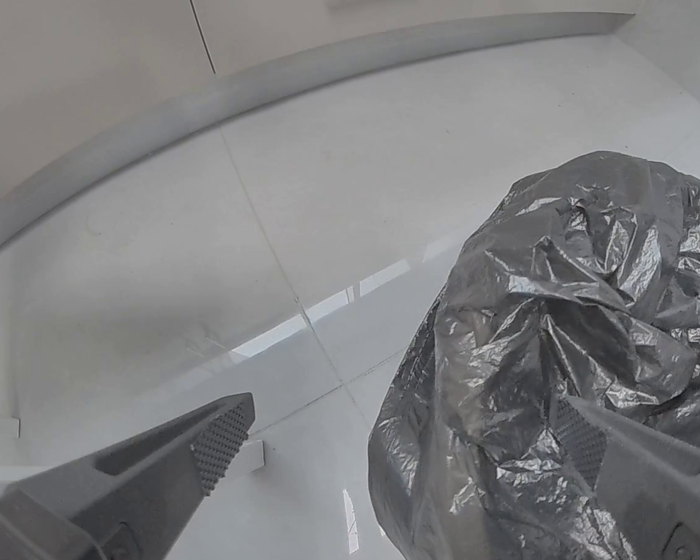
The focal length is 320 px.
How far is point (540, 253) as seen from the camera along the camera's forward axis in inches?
3.30

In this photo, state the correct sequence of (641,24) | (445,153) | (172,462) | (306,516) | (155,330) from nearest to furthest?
1. (172,462)
2. (306,516)
3. (155,330)
4. (445,153)
5. (641,24)

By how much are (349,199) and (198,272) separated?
0.22 meters

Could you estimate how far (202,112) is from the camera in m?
0.46

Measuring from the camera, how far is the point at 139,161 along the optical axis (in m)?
0.47

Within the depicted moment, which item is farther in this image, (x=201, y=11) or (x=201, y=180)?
(x=201, y=180)

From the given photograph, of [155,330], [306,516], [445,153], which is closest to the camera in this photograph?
[306,516]

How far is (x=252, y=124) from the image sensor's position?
487 millimetres

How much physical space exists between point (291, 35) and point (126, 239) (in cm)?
36.9

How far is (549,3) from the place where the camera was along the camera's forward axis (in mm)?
445

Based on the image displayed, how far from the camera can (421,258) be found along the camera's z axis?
378 mm

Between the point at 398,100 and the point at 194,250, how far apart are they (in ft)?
1.34

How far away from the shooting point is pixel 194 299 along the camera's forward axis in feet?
1.22

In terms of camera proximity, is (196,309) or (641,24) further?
(641,24)

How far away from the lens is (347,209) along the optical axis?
410 millimetres

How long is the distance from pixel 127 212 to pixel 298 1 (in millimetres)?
388

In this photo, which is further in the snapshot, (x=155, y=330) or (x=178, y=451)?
(x=155, y=330)

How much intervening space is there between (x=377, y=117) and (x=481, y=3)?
303mm

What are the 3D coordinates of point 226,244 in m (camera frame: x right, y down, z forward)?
(-0.160, -0.043, 0.399)

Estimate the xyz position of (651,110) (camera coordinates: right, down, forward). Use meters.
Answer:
(0.730, -0.402, 0.495)

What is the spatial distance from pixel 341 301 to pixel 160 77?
14.48 inches

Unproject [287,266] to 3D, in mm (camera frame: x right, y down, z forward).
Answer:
(-76, -16, 383)

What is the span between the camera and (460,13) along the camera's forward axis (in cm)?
41.9
